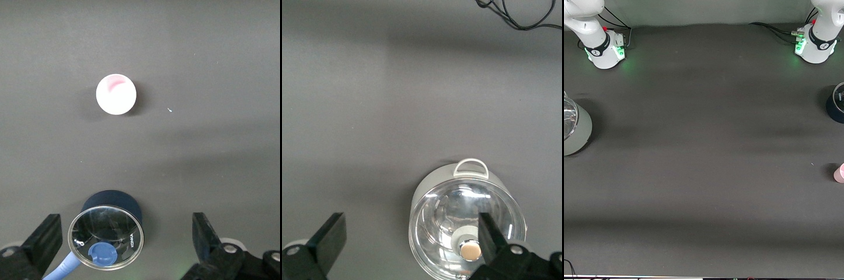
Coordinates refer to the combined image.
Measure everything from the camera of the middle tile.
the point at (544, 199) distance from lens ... 58.2 cm
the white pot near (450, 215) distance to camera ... 57.7 cm
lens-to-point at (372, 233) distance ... 61.2 cm
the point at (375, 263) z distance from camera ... 62.4 cm
